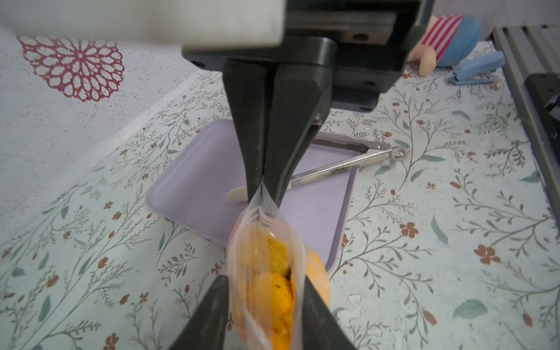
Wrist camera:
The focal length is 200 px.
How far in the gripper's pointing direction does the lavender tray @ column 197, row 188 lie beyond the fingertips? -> 211 mm
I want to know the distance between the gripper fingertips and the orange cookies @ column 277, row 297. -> 12 mm
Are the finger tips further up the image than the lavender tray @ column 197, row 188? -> No
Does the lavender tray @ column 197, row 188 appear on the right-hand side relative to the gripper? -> No
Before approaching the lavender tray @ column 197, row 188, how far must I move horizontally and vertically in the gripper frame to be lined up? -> Left 112 mm, down 75 mm
